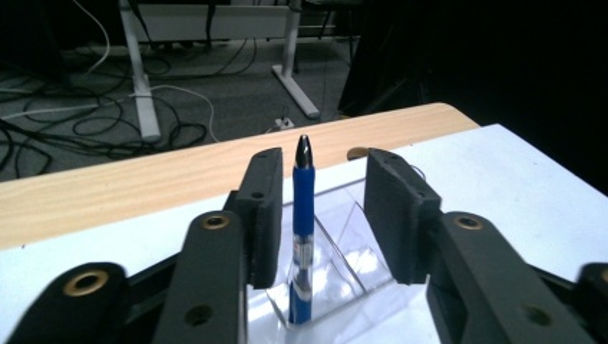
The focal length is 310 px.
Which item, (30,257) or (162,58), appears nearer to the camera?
(30,257)

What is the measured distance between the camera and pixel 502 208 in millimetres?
345

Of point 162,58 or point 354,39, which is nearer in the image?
point 162,58

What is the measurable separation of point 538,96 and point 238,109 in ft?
3.82

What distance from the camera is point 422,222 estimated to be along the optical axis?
0.255 ft

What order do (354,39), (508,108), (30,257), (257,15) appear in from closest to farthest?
1. (30,257)
2. (508,108)
3. (257,15)
4. (354,39)

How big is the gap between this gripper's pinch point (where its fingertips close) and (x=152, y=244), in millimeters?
195

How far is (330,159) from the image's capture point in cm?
38.2

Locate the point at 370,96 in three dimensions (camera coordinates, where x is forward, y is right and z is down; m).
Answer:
(1.378, 0.295, -0.334)

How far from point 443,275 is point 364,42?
4.268 feet

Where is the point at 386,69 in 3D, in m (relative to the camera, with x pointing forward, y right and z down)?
(1.224, 0.324, -0.405)

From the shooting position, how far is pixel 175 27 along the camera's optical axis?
124.5 centimetres

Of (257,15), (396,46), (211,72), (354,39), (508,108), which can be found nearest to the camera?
(508,108)

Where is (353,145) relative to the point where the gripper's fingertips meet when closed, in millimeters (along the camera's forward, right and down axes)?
(296, 55, -37)

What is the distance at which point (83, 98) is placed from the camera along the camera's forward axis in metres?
1.38

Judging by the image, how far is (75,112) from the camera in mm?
1310

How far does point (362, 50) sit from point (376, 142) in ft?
3.16

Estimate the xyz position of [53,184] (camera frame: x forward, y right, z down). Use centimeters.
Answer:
(29.0, -23.5, 1.1)

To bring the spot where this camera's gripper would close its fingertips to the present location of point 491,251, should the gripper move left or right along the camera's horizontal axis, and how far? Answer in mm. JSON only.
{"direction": "right", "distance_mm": 28}

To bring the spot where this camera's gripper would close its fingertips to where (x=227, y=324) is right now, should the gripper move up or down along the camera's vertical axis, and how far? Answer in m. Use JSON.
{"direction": "down", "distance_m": 0.021}

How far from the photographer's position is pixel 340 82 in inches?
72.45

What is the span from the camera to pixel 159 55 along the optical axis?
173.0 cm

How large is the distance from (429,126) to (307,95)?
1251mm

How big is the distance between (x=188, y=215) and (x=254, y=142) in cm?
13.8

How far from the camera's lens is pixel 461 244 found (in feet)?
0.21

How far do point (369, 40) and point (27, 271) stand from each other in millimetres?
1253

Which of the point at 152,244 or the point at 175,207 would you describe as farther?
the point at 175,207
